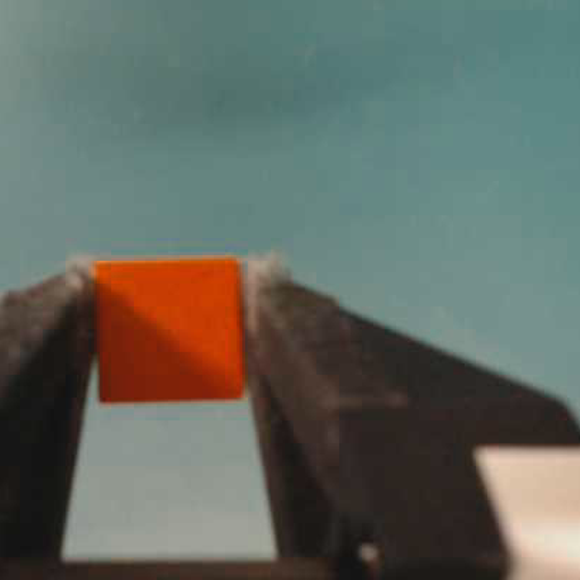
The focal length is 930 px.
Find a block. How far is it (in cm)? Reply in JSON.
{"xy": [168, 328], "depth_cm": 15.4}
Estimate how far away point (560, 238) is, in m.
0.311
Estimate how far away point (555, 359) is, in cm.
30.9
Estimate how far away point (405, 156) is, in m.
0.315
